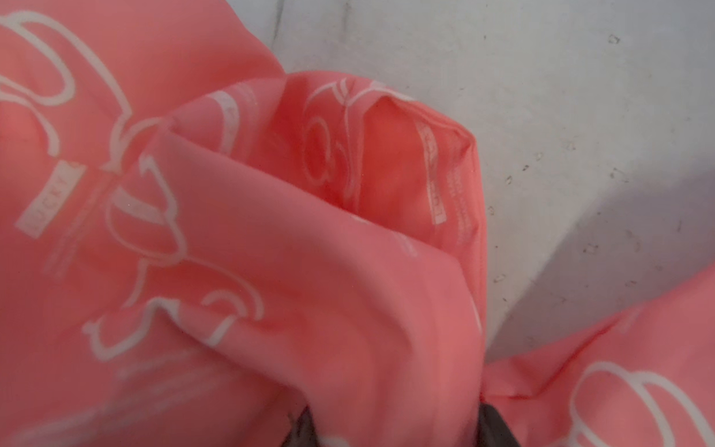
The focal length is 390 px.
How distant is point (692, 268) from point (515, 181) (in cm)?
5.7

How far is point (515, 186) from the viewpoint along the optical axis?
13.0cm

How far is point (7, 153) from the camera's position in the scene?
12.2 centimetres

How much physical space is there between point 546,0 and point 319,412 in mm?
156

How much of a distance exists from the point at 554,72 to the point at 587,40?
0.054 ft

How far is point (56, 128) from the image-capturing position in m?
0.124

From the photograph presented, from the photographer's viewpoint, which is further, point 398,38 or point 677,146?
point 398,38

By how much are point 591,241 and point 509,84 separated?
6.2 cm

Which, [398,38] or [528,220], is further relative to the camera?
[398,38]

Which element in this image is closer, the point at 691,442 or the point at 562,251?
the point at 691,442

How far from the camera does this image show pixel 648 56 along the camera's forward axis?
12.2 centimetres

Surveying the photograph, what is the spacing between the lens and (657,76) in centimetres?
11.9

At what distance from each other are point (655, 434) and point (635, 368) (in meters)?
0.015

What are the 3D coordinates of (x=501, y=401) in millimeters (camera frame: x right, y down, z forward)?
(43, 49, 111)

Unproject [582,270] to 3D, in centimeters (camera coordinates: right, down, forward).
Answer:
(7.1, 1.4, 11.5)

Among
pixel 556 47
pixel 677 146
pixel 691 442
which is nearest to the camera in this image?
pixel 691 442

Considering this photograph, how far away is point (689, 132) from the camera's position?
11.1 centimetres

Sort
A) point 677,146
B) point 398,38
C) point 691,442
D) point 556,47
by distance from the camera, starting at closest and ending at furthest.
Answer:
point 691,442 < point 677,146 < point 556,47 < point 398,38

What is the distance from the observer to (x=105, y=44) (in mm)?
122

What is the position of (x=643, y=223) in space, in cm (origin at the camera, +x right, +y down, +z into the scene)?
(9.0, 0.0, 11.1)

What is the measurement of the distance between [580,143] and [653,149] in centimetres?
2.2

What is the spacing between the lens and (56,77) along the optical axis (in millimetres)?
120

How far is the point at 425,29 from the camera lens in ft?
0.524
